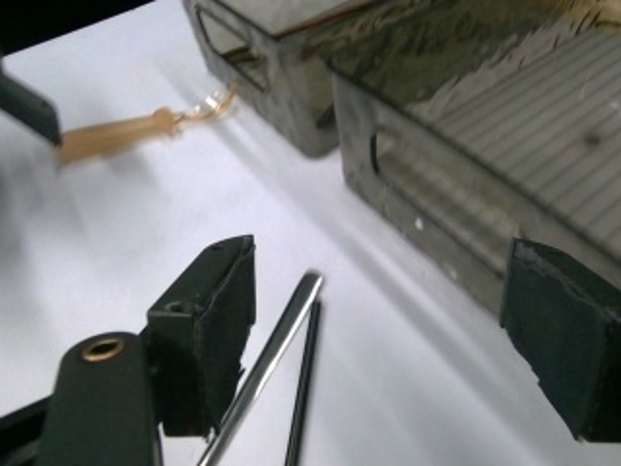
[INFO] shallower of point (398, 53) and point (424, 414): Point (424, 414).
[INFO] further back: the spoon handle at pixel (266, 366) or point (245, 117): Point (245, 117).
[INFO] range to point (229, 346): 8.3 cm.
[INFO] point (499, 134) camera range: 25.0 cm.
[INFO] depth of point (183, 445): 17.4 cm.
